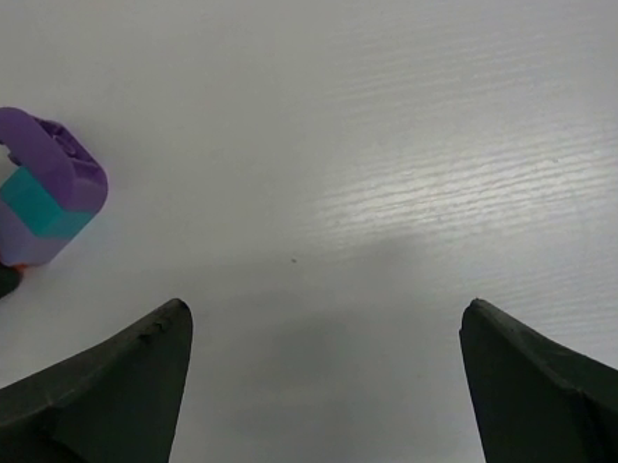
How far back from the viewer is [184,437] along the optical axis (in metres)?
0.289

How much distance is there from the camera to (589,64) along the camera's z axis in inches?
10.36

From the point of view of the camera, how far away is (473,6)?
27.1 cm

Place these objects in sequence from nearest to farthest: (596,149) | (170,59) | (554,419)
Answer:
1. (554,419)
2. (596,149)
3. (170,59)

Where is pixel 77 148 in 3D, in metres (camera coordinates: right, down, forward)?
(-0.121, -0.044, 0.292)

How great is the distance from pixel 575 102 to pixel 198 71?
7.57 inches

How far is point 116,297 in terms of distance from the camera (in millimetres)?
294

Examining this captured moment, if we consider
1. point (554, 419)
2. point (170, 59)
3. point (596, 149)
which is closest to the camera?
point (554, 419)

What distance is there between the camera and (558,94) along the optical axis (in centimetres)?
26.5

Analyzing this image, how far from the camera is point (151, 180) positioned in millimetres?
292

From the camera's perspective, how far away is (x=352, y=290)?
0.911 feet

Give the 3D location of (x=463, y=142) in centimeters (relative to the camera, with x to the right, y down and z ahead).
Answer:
(7.8, -4.4, 27.1)

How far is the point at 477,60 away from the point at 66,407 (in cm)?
25.1

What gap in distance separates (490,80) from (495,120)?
21mm

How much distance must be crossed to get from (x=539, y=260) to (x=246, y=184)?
15.2 centimetres

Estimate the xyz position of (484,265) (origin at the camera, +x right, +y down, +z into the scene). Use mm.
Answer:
(87, 17, 269)

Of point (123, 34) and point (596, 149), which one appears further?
point (123, 34)

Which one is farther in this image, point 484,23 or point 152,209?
point 152,209

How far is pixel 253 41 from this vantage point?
286 millimetres

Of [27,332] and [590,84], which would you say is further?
[27,332]

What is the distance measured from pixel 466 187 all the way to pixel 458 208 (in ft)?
0.037

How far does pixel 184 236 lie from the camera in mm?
290

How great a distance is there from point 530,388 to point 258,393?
0.207m
